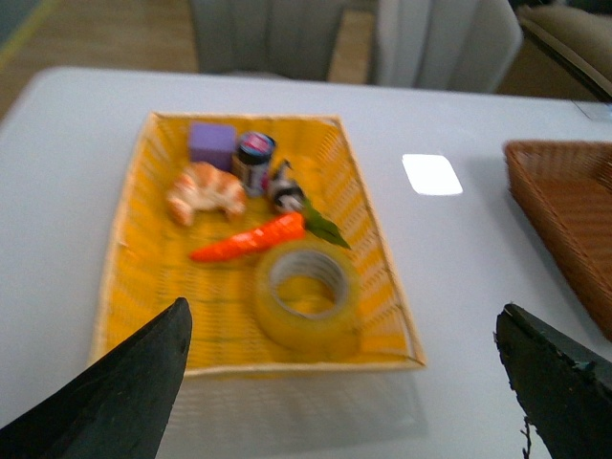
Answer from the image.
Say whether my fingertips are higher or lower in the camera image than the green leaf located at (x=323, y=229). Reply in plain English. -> In the camera image, the fingertips appear lower than the green leaf located at (x=323, y=229).
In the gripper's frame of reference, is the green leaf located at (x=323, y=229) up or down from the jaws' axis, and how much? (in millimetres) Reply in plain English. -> The gripper's vertical error to the green leaf located at (x=323, y=229), expressed in its own frame, is 158mm down.
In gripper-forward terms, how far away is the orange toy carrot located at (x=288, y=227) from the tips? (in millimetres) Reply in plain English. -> For the fingertips to be even with the orange toy carrot located at (x=288, y=227), the arm must advance 320mm.
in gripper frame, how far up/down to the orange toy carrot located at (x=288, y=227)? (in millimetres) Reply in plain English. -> In gripper coordinates, the vertical correction needed to align with the orange toy carrot located at (x=288, y=227) is 149mm down.
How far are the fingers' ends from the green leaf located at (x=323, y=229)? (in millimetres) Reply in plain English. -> The green leaf located at (x=323, y=229) is located 366mm from the end effector's fingertips.
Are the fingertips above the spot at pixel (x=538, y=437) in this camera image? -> Yes.
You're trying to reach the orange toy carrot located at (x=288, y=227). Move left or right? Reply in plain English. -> The lateral correction needed for the orange toy carrot located at (x=288, y=227) is to the left.
